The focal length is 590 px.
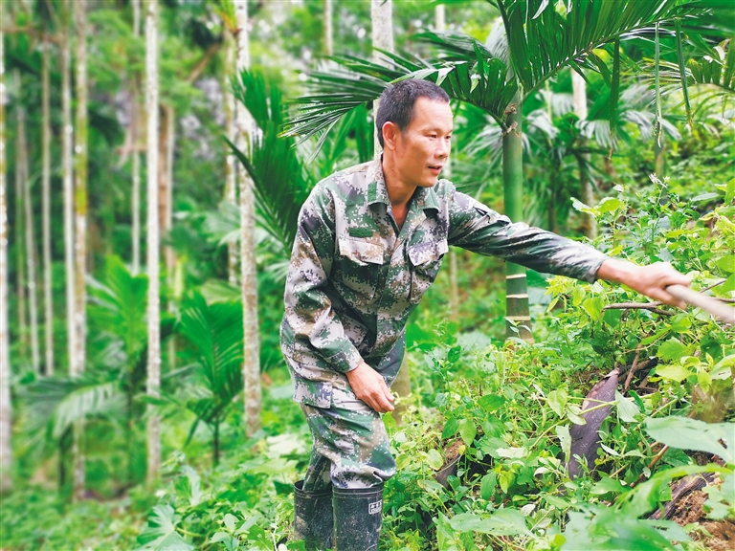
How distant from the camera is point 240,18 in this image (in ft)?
15.5

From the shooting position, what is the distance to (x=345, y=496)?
1.88 metres

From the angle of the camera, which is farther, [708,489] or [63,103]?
[63,103]

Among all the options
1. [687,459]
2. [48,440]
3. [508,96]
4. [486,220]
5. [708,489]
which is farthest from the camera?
[48,440]

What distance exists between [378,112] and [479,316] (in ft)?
13.9

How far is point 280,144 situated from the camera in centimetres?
350

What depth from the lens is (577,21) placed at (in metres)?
2.30

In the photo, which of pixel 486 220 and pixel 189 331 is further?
pixel 189 331

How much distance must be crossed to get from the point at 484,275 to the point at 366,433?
17.7ft

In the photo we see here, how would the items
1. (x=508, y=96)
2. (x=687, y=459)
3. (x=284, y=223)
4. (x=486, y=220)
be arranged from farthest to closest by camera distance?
(x=284, y=223)
(x=508, y=96)
(x=486, y=220)
(x=687, y=459)

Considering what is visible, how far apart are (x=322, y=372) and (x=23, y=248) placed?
1904 centimetres

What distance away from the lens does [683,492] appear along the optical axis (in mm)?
1781

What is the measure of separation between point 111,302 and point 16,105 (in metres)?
11.0

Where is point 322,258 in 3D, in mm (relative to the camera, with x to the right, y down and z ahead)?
(-154, -57, 2006)

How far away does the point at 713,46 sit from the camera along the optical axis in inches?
100

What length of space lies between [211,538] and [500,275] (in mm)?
4896

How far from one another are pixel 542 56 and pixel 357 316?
139cm

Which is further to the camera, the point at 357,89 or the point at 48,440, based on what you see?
the point at 48,440

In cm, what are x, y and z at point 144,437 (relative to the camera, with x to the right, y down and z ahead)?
(-380, 276, 1003)

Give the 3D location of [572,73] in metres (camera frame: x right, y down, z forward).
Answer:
(1.59, -1.57, 4.58)

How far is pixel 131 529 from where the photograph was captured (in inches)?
176

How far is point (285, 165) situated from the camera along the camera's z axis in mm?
3535

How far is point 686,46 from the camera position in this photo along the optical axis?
262 centimetres
